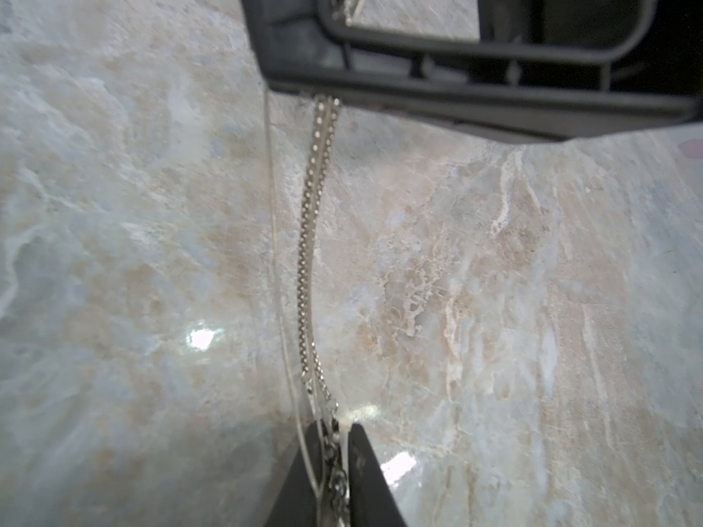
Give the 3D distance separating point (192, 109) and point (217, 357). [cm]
9.4 cm
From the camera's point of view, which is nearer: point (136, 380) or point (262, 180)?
point (136, 380)
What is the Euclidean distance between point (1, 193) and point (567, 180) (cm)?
32.7 cm
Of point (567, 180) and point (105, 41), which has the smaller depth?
point (105, 41)
